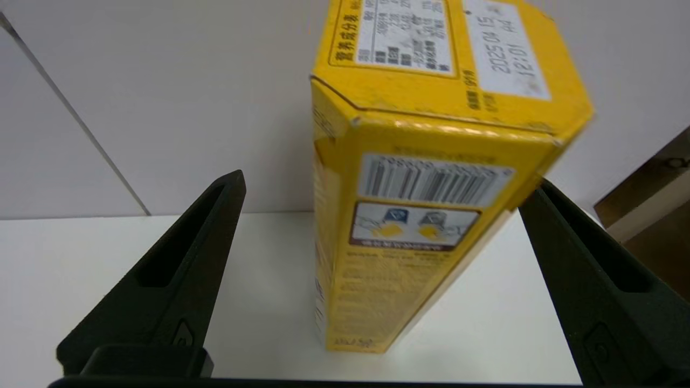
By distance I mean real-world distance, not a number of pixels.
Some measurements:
how far the spot at <250, 197> from the spot at <456, 196>
Answer:
approx. 22.5 cm
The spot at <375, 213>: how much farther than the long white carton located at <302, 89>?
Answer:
long white carton not visible
